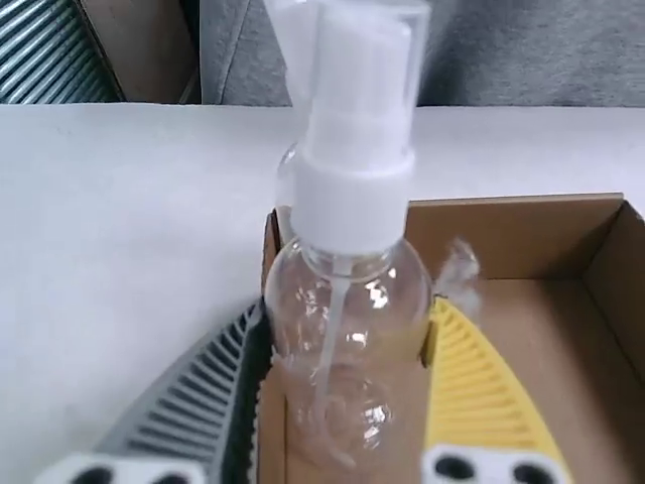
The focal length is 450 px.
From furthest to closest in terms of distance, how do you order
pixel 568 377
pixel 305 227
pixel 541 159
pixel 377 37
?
pixel 541 159
pixel 568 377
pixel 305 227
pixel 377 37

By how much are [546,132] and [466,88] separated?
7.3cm

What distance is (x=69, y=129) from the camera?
356 mm

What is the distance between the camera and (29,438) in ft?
0.602

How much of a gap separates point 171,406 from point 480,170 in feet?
0.933

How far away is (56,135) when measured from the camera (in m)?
0.348

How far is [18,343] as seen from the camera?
216mm

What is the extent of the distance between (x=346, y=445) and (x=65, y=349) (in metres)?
0.144

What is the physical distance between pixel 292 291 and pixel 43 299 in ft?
0.587

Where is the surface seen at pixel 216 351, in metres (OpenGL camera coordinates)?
(-0.026, -0.026, -0.108)

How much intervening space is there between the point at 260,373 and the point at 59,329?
15.7 cm

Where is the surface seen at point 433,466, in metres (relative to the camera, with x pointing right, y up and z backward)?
(0.018, -0.037, -0.075)

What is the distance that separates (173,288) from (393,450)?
0.138 meters

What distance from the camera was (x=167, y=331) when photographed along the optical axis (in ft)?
0.726

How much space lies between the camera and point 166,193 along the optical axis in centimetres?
29.9

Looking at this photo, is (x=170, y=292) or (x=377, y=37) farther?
(x=170, y=292)

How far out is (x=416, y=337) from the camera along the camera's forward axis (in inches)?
4.74

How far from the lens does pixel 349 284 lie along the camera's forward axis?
0.371ft

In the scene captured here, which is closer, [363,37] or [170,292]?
[363,37]

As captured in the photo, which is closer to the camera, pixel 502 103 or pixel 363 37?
pixel 363 37

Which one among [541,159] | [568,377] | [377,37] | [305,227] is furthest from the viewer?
[541,159]

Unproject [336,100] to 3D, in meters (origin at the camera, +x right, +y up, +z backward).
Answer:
(0.002, 0.027, -0.085)

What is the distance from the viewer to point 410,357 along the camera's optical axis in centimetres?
12.3
